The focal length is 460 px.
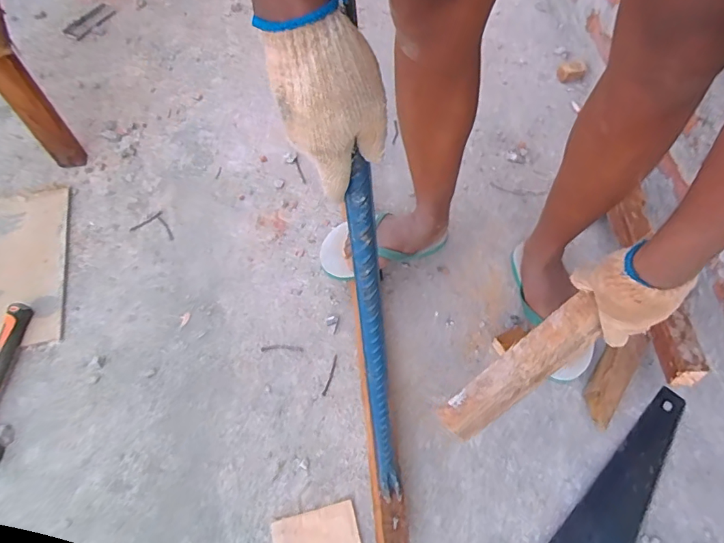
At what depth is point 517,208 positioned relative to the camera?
3.102 feet

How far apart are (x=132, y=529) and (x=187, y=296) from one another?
15.71 inches

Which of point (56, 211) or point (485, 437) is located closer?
point (485, 437)

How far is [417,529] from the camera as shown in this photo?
69.9cm

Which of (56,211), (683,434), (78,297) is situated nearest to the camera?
(683,434)

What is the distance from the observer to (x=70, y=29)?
4.368 ft

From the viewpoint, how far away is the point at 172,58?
1.260 m

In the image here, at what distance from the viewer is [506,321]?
2.729ft

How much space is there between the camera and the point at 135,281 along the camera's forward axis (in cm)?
93.1

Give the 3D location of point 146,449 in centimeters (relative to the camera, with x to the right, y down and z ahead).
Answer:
(-35.2, 29.1, 75.7)

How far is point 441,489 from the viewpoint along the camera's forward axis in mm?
731

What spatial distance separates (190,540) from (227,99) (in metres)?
0.965

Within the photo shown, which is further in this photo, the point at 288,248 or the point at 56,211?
the point at 56,211

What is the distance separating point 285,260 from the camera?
0.934 meters

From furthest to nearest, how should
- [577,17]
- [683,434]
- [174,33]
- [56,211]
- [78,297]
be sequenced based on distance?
[174,33] → [577,17] → [56,211] → [78,297] → [683,434]

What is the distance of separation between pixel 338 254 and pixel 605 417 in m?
0.512

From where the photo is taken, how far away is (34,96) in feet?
3.124

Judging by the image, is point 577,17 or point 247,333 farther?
point 577,17

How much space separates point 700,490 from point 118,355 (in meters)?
0.975

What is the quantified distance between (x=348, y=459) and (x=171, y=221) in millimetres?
627

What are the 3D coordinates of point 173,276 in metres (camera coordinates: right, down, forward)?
(-0.380, 0.010, 0.934)

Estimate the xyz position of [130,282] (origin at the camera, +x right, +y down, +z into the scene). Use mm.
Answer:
(-463, 23, 929)

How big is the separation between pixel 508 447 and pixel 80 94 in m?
1.319
